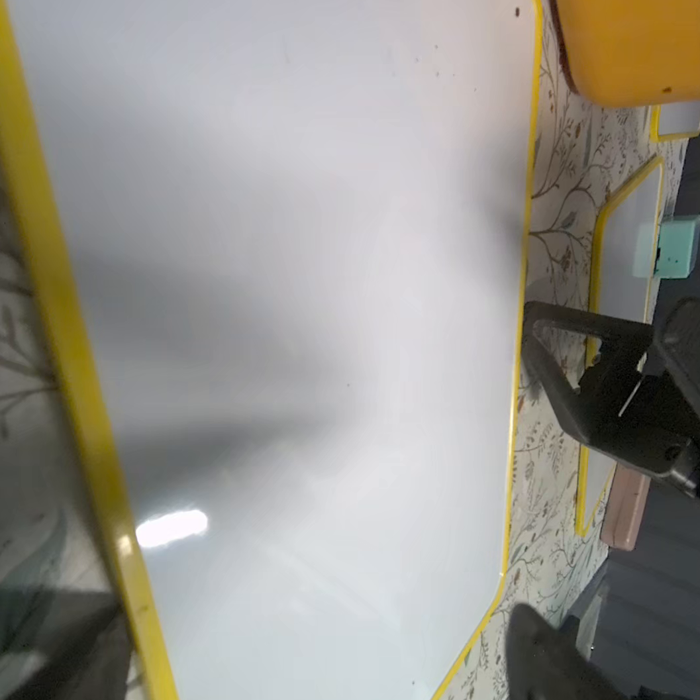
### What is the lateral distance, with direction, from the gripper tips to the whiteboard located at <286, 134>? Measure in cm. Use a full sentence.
The horizontal offset in the image from the tool tip to the whiteboard located at <286, 134> is 0.7 centimeters left.

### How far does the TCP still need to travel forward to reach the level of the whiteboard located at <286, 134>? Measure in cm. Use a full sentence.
The gripper's remaining advance to be level with the whiteboard located at <286, 134> is 5.6 centimeters.

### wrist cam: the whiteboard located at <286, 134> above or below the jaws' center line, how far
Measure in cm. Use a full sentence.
Relative to where the jaws point in the wrist view, the whiteboard located at <286, 134> is 8.8 centimeters up.

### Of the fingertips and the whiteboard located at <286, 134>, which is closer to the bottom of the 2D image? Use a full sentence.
The fingertips are nearer the bottom of the 2D image than the whiteboard located at <286, 134>.

